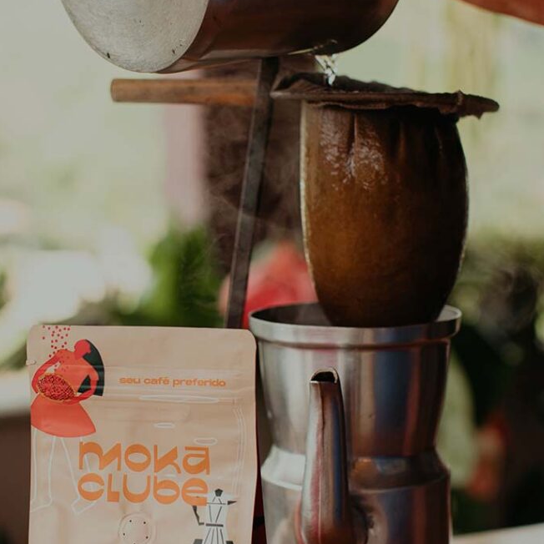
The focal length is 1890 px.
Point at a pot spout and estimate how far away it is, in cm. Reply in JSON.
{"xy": [329, 478], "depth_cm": 94.7}
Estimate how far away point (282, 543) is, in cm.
99.5
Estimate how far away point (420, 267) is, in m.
0.97
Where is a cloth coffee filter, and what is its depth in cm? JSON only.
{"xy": [380, 196], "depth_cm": 96.7}
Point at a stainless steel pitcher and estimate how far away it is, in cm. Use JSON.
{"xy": [355, 491], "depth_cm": 97.6}
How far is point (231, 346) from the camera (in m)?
0.89
